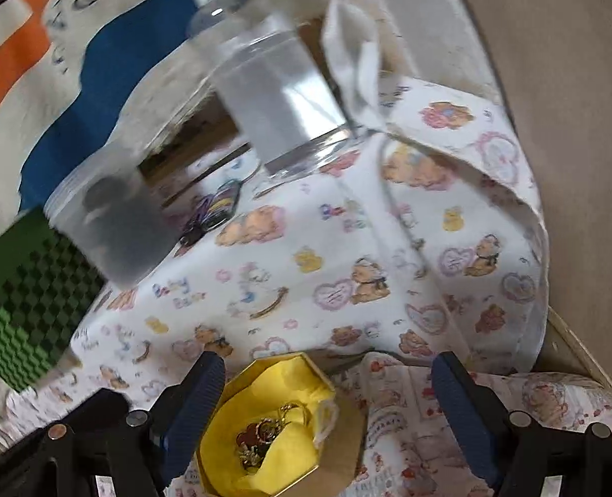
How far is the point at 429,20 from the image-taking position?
0.17 meters

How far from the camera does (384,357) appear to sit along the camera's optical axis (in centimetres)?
22.7

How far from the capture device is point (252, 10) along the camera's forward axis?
163 millimetres

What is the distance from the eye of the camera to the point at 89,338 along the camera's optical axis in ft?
0.74

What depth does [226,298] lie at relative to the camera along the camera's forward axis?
211 millimetres

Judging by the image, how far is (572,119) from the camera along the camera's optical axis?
9.6 cm

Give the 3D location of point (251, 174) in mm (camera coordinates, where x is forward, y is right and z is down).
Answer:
(281, -51, -70)

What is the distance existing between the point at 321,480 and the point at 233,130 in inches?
11.69

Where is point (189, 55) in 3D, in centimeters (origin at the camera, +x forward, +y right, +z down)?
(20.0, -9.5, -15.5)

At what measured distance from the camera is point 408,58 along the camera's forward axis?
0.23 m

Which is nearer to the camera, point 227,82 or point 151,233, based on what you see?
point 227,82

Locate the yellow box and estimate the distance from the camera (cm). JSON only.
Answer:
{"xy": [279, 441], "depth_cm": 15.3}

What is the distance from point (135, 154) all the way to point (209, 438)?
0.26 m

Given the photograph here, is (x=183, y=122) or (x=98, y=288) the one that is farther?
(x=98, y=288)

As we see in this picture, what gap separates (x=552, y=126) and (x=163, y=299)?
270 millimetres

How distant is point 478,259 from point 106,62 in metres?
0.34

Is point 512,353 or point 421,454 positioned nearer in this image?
point 421,454

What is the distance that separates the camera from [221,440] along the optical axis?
0.20 meters
